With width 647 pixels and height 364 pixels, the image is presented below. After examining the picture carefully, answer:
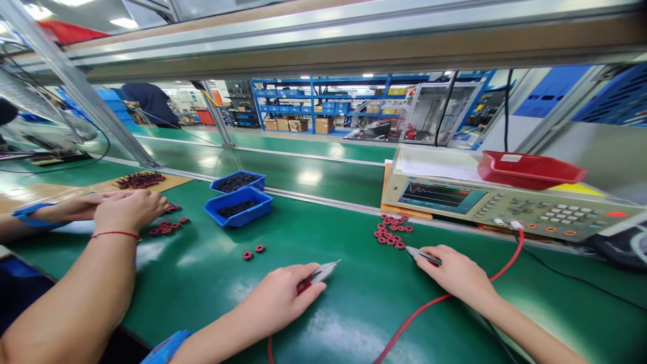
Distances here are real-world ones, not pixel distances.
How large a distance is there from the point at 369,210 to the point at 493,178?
280 mm

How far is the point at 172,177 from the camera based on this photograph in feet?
2.09

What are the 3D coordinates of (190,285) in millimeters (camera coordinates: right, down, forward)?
(-231, 225, 270)

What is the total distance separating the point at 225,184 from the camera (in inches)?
20.44

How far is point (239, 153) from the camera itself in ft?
3.71

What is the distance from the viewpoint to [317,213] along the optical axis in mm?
442

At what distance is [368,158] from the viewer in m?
1.55

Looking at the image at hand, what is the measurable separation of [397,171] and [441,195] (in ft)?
0.43

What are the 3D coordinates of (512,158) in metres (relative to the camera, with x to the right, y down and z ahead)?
(0.435, -0.084, 0.371)

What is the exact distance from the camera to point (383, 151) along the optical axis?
1.29 meters

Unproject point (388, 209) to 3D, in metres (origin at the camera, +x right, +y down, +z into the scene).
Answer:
(0.175, 0.090, 0.450)

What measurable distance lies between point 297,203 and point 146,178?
0.62 meters

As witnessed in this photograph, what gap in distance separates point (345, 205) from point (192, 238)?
0.40 metres

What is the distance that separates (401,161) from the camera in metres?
0.45

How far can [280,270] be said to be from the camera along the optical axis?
215 millimetres

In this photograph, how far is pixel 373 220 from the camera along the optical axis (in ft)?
1.38

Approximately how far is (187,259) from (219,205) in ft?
0.55

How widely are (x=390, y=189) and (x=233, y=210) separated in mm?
430
